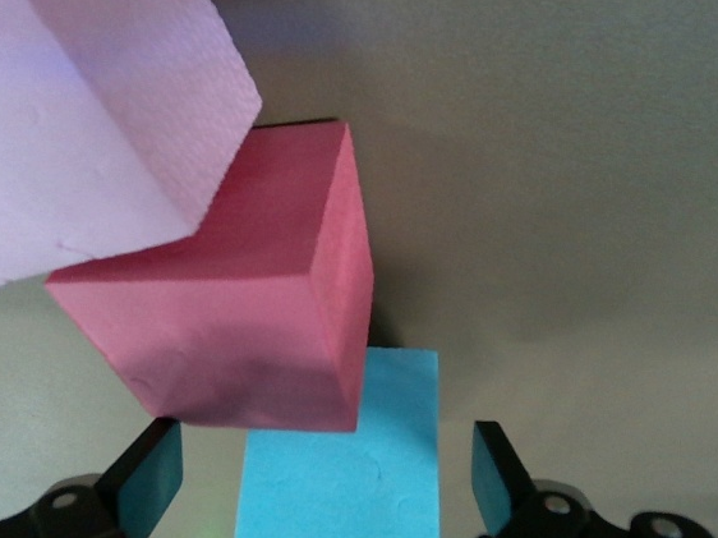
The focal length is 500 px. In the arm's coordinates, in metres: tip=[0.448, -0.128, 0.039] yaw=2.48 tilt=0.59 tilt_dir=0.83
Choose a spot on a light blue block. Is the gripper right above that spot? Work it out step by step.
Light blue block: pixel (344, 470)
Going straight down, the gripper lands at: (328, 445)
Error right in the image ≈ 0.006 m
Error up in the image ≈ 0.009 m, after correcting for the viewing angle (in raw pixels, the point is below the landing spot)
Image right, in the arm's axes = (cos(yaw), sin(yaw)) = (cos(2.48), sin(2.48)) = (-0.789, 0.614)
Image up, in the arm's axes = (-sin(yaw), cos(yaw)) = (-0.614, -0.789)
Move = error right × image right + error up × image up = 0.006 × (-0.789, 0.614) + 0.009 × (-0.614, -0.789) = (-0.010, -0.003) m
Target = tip + move = (0.448, -0.128) + (-0.010, -0.003) = (0.438, -0.131) m
Length of the move = √((-0.010)² + (-0.003)²) = 0.010 m
Lined up (within 0.02 m)? 0.010 < 0.02, so yes
